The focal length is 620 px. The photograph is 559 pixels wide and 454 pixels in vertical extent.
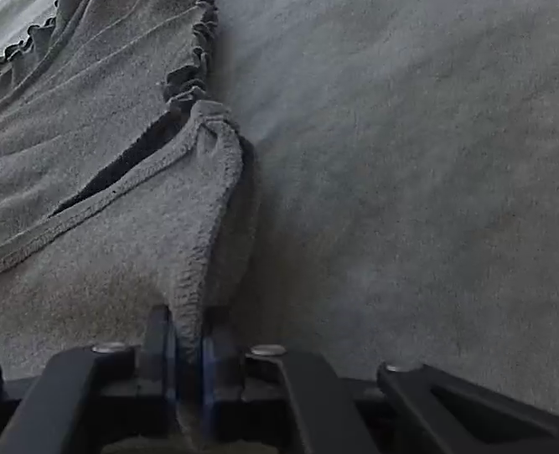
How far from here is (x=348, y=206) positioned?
0.208 metres

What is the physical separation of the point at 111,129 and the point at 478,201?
150mm

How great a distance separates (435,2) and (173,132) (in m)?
0.113

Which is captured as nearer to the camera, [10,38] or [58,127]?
[58,127]

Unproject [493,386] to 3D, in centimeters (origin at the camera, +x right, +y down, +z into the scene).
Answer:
(5.8, 4.3, 15.7)

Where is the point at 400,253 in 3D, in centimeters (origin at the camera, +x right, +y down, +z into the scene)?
(3.7, 0.8, 19.0)

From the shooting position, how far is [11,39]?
44.9cm

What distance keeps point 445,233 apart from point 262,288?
0.208 ft

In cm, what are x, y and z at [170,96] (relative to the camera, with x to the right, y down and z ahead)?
(-4.2, -5.1, 23.8)

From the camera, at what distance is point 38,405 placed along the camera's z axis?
7.6 cm

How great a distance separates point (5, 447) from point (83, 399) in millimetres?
16

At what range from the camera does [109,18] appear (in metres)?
0.307

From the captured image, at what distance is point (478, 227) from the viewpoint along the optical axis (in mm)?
178

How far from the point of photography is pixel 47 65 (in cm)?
32.1

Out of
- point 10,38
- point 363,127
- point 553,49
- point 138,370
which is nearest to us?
point 138,370

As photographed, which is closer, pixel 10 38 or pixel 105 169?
pixel 105 169

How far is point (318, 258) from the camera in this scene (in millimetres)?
205

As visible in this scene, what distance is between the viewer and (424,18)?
22.3 cm

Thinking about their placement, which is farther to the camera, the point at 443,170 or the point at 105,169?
the point at 105,169

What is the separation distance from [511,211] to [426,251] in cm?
2.9

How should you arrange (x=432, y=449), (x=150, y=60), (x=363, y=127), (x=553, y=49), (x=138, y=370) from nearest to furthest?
(x=432, y=449) < (x=138, y=370) < (x=553, y=49) < (x=363, y=127) < (x=150, y=60)

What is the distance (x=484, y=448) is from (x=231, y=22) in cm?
25.8

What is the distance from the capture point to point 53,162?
25.9 cm
